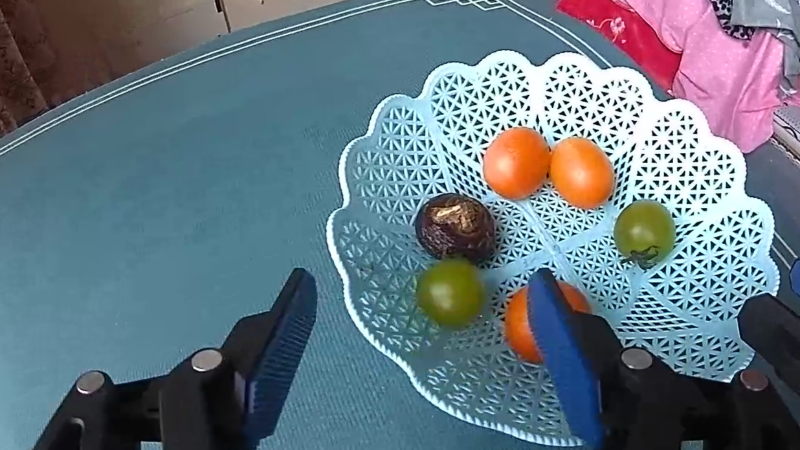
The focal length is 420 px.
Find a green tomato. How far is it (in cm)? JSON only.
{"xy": [451, 292], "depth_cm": 17.3}
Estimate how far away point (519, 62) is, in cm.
25.0
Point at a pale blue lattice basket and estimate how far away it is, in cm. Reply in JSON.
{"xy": [424, 146], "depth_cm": 23.9}
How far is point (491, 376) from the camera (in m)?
0.152
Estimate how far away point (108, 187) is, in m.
0.257
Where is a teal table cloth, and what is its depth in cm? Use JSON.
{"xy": [111, 236], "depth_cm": 22.7}
